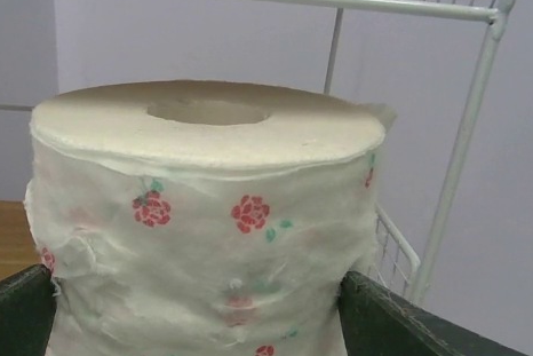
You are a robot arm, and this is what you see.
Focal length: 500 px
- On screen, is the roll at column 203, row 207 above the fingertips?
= yes
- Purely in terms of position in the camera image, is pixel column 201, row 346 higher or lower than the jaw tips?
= lower
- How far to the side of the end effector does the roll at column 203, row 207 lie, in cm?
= right by 0.3
